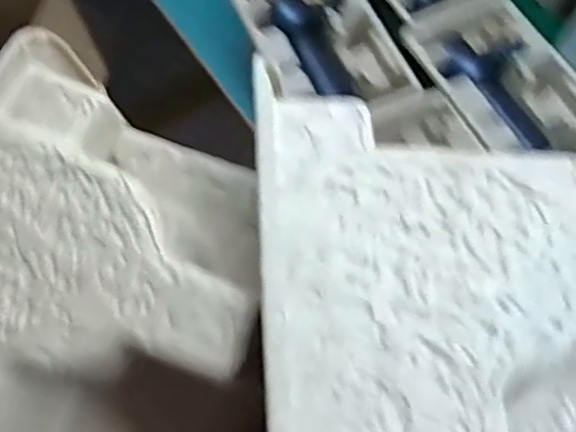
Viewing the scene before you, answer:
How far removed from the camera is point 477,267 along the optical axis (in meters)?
0.158

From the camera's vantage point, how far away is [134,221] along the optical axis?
0.172 m

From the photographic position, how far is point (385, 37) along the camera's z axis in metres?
0.698

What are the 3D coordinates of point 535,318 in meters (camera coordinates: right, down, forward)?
(0.057, 0.023, 0.152)

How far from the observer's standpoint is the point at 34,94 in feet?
0.653

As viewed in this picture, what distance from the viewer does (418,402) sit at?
14.5cm

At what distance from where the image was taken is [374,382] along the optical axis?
5.76 inches

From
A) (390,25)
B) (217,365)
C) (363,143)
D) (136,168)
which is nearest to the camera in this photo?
(217,365)

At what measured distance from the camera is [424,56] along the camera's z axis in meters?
0.681

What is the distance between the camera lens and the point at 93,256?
17.2cm

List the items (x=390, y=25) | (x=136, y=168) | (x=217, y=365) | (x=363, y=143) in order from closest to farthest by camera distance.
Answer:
(x=217, y=365) < (x=363, y=143) < (x=136, y=168) < (x=390, y=25)

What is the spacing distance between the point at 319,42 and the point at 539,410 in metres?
0.617

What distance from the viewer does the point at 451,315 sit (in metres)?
0.154

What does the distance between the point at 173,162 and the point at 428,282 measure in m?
0.102

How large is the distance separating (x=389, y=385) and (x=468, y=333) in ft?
0.073

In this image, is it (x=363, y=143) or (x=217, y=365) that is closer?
(x=217, y=365)

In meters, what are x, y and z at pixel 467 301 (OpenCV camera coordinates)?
(0.042, 0.019, 0.155)

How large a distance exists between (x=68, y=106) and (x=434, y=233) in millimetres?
117

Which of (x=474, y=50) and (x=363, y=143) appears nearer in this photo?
(x=363, y=143)

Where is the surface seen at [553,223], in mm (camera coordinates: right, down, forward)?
(66, 1, 164)

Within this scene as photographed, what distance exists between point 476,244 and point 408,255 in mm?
17
